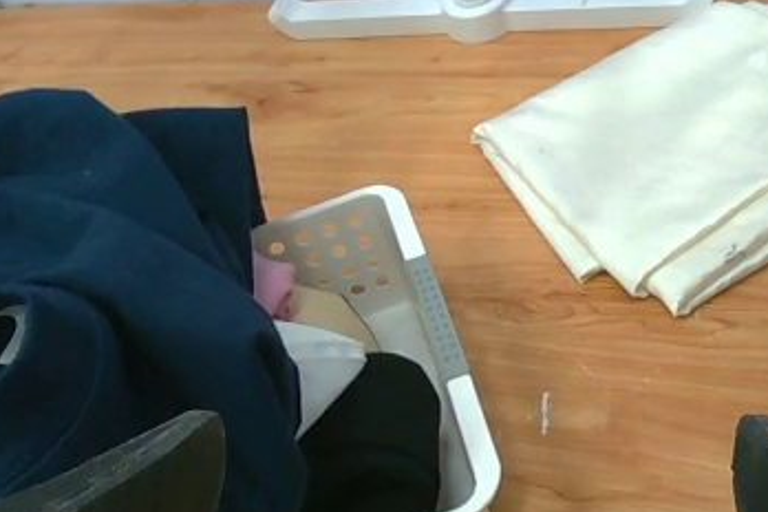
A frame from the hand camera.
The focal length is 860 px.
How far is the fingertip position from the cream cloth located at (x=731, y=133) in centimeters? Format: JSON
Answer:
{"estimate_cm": 42.8}
